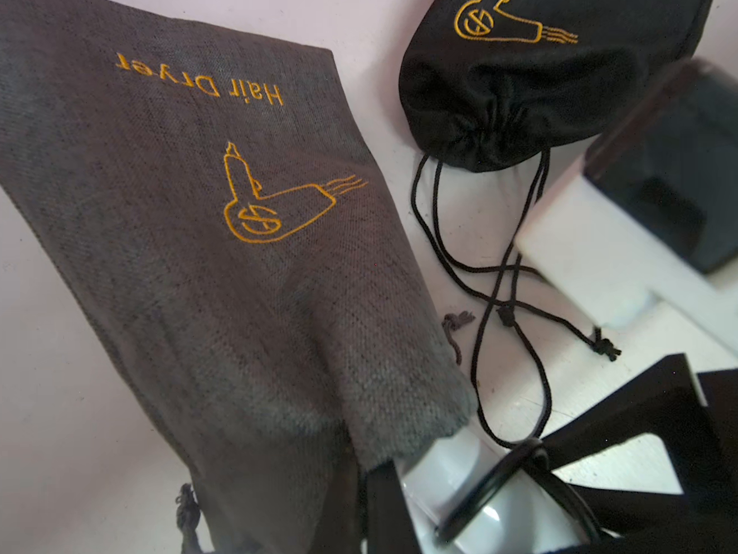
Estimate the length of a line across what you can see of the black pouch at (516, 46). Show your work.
Real size ≈ 17.3 cm
Opposite edges: (407, 46), (696, 46)
Size in the image = 696 − 407 = 289 px
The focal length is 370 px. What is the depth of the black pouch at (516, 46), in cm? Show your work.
Depth = focal length × real size / size in the image = 370 × 17.3 / 289 = 22.1 cm
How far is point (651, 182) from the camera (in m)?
0.072
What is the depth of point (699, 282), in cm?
7.2
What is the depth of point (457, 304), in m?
0.238
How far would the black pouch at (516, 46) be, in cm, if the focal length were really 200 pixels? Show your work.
Depth = focal length × real size / size in the image = 200 × 17.3 / 289 = 12.0 cm
